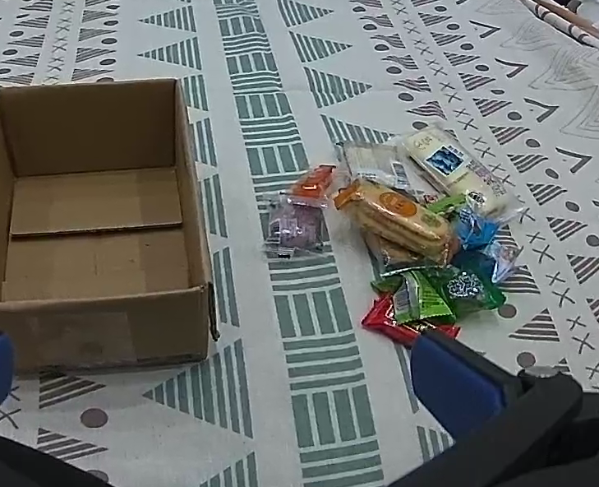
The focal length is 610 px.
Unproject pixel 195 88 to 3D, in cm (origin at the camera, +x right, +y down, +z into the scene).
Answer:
(-10.5, -15.9, 61.0)

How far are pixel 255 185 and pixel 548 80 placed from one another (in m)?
0.408

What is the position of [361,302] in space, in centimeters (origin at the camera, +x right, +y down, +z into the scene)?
(4.7, 4.5, 46.4)

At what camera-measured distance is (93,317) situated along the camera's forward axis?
12.92 inches

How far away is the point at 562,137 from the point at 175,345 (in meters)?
0.482

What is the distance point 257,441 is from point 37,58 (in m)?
0.489

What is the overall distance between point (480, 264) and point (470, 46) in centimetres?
36.5

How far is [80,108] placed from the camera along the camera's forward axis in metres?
0.442

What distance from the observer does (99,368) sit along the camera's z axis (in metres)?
0.398

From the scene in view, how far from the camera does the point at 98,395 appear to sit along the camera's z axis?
38.7 cm

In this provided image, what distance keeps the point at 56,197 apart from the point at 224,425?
230mm

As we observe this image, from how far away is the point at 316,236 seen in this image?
481mm

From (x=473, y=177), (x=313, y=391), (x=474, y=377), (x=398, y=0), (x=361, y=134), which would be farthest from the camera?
(x=398, y=0)

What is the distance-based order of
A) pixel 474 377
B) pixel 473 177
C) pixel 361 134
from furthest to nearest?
pixel 361 134, pixel 473 177, pixel 474 377

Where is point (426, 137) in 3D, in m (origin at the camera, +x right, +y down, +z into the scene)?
(0.121, -0.098, 0.566)

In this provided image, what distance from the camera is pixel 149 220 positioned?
47.0cm

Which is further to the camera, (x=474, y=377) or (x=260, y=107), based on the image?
(x=260, y=107)

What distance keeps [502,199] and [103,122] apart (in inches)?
13.46

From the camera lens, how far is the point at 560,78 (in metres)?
0.684

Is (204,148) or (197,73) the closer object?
(204,148)

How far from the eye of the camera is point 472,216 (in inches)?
18.83

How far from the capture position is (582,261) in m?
0.514

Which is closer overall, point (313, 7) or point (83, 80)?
point (83, 80)
